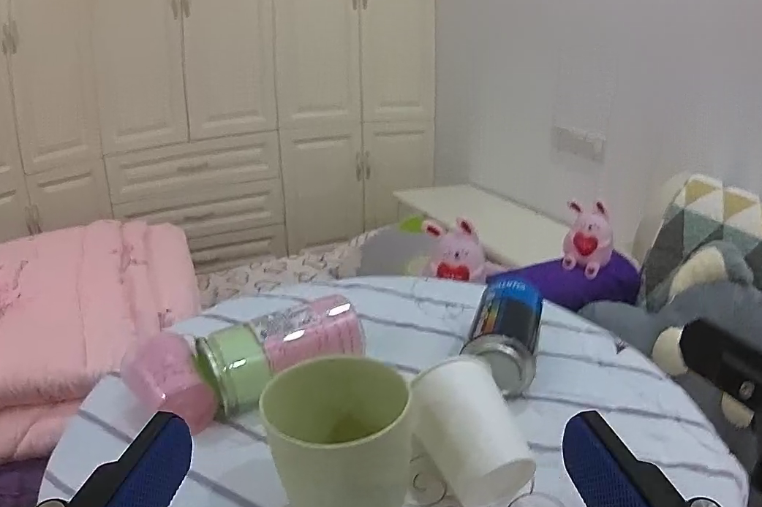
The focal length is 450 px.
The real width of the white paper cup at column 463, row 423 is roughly 0.059 m.
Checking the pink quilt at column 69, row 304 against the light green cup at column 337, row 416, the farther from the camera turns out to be the pink quilt.
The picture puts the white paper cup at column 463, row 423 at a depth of 0.269 m.
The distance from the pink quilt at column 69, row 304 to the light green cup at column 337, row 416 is 0.895 m.
